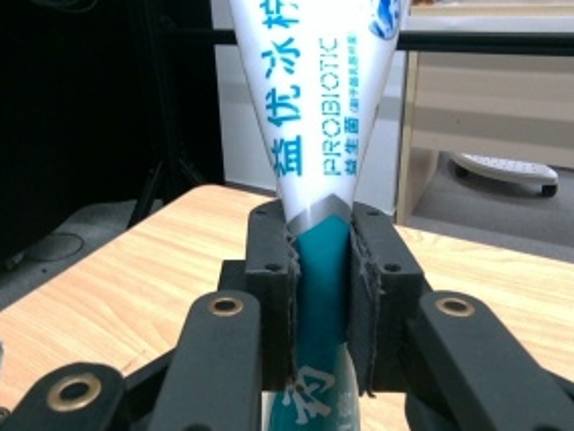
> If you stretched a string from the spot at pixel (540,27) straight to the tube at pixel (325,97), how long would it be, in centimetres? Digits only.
123.8
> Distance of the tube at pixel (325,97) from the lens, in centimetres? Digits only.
8.5
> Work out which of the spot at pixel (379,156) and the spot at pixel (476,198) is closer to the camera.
spot at pixel (379,156)
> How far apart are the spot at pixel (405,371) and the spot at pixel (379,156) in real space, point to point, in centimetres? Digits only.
141.0
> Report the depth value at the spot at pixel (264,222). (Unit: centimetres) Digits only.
9.3
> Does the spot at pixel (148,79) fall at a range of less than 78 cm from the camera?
No
